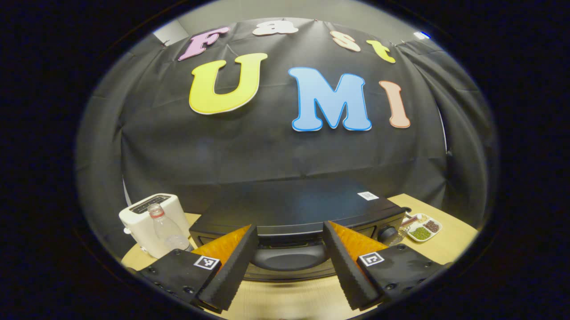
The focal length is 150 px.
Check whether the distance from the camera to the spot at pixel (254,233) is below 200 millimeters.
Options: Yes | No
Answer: Yes
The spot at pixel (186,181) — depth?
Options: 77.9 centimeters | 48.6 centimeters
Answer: 48.6 centimeters
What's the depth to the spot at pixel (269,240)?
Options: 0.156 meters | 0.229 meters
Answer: 0.156 meters
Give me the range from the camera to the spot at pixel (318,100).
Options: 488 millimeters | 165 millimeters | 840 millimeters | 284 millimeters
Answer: 488 millimeters
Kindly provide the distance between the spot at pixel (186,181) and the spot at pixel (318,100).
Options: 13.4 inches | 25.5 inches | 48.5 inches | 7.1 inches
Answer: 25.5 inches
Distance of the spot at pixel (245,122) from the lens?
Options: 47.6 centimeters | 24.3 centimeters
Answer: 47.6 centimeters
